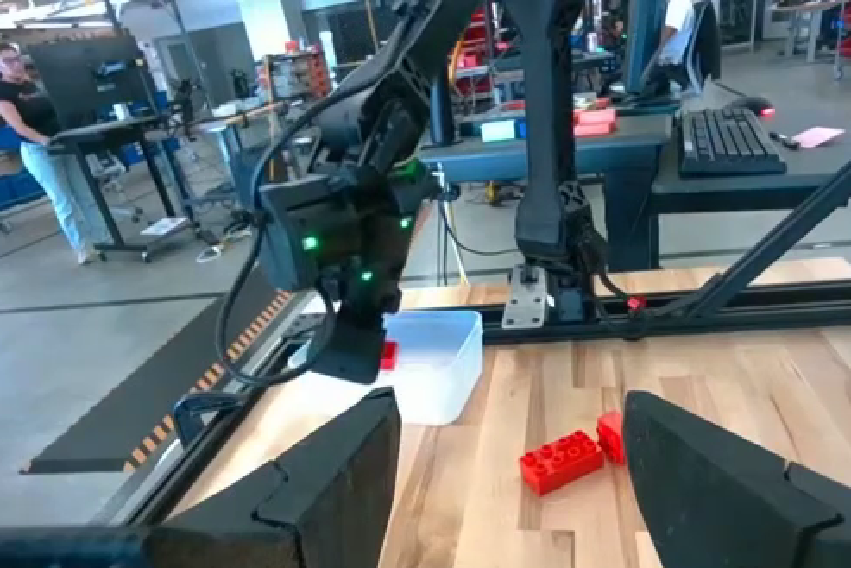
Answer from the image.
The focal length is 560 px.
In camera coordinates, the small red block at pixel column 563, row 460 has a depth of 45 cm.
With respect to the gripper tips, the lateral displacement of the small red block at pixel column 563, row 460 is 7 cm right.
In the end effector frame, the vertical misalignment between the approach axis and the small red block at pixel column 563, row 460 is 21 cm down.
